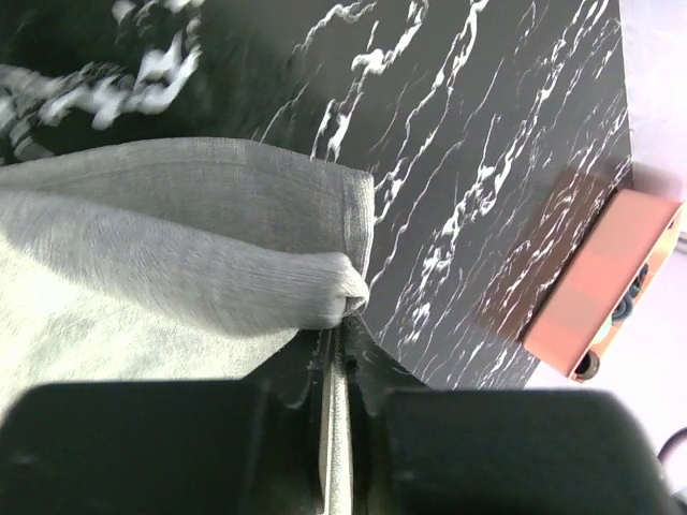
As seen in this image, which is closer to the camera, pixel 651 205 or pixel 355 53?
pixel 355 53

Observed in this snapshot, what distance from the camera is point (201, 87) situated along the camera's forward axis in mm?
160

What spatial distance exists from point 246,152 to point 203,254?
0.142ft

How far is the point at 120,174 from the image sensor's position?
14.5cm

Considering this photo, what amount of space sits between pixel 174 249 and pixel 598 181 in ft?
1.904

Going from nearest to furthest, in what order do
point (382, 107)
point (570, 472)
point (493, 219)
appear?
point (570, 472), point (382, 107), point (493, 219)

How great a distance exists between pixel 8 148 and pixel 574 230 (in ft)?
2.018

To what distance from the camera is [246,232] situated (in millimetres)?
156

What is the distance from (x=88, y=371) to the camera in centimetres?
17.6

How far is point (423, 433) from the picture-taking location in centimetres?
3.2

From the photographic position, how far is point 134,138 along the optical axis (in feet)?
0.500

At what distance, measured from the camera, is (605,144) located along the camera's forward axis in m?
0.501

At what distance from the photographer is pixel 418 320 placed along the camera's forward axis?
37.7cm

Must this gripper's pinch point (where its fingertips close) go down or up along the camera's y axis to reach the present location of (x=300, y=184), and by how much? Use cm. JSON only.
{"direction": "up", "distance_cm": 4.7}

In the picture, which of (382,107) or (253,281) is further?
(382,107)

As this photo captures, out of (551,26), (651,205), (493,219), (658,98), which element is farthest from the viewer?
(651,205)

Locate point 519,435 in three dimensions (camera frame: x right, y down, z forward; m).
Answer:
(0.013, 0.013, 0.032)

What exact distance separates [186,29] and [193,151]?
0.142 feet

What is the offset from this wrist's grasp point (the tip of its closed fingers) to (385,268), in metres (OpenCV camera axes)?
(0.031, -0.014, 0.153)

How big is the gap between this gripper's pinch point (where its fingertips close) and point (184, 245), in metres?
0.058

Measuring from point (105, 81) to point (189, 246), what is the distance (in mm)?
63

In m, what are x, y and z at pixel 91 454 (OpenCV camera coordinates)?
(-0.019, 0.014, 0.031)

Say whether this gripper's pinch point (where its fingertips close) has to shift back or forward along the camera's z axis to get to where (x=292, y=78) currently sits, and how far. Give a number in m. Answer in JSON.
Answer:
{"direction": "forward", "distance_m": 0.035}

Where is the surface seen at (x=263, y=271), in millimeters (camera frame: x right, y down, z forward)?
(-25, 3, 130)

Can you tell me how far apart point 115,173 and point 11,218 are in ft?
0.113

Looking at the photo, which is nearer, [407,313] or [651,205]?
[407,313]

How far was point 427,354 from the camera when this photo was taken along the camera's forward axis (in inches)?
16.80
